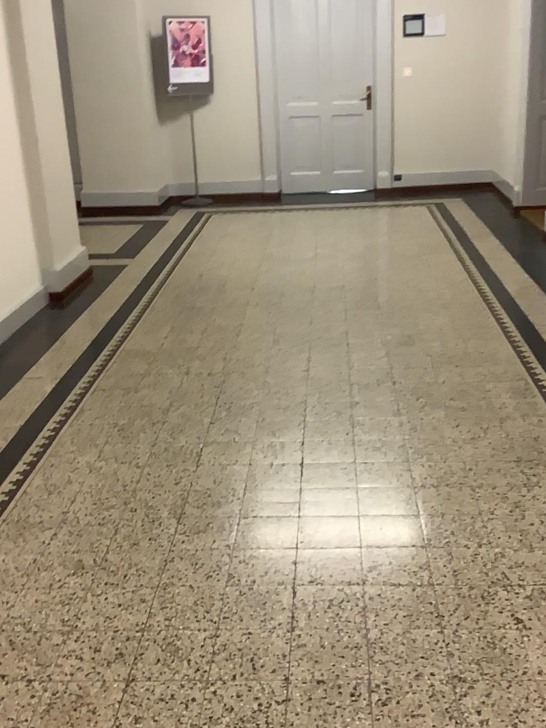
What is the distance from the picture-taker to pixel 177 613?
2.52 m

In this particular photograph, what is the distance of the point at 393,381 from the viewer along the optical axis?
4.10 metres

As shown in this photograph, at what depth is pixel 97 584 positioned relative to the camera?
268 cm

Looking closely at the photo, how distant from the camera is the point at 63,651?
93.8 inches

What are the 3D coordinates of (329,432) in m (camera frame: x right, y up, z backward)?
(0.23, -0.27, -3.61)

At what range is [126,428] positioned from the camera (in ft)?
12.3

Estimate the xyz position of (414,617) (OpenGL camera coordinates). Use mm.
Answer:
(382, -686, -2447)

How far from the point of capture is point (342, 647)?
7.68ft

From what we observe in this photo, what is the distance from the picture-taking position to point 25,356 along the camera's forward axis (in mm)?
4693

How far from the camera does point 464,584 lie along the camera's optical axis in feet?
8.46

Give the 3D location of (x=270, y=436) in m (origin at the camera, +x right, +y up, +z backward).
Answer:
(-0.01, -0.29, -3.60)

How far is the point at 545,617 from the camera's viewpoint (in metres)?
2.41

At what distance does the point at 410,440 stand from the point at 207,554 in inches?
41.8
